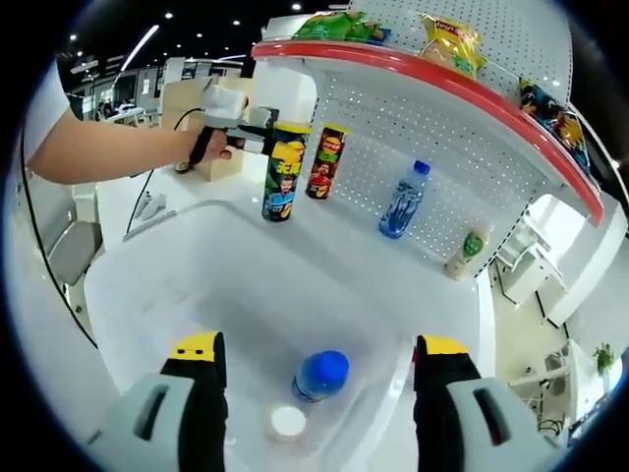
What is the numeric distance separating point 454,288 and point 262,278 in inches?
17.83

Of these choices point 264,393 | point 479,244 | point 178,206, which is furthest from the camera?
point 178,206

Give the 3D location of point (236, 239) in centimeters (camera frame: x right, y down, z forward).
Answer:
(-16.0, 0.5, 35.3)

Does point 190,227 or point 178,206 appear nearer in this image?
point 190,227

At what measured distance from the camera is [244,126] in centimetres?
33.7

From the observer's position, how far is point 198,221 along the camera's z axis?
324 millimetres

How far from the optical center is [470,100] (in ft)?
0.530

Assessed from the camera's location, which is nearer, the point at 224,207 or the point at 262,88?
the point at 224,207

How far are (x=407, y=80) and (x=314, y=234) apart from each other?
0.356 m

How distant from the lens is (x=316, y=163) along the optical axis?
520mm

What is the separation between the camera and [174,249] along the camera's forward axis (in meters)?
0.302

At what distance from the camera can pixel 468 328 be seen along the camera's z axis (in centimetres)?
34.1

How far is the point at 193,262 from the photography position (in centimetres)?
35.4

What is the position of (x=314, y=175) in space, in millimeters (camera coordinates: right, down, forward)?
(-25, -163, 538)

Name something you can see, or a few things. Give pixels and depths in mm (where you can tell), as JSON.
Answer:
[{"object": "blue-capped clear plastic water bottle", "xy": [404, 203]}, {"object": "shelf", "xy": [423, 67]}, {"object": "red can", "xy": [324, 162], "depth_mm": 509}, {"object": "counter", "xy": [324, 246], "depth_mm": 437}, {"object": "white plastic shopping basket", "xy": [177, 285], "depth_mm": 335}]

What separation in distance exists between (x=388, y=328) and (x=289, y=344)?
220mm

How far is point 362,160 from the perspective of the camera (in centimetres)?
57.5

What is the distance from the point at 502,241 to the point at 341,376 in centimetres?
56.1
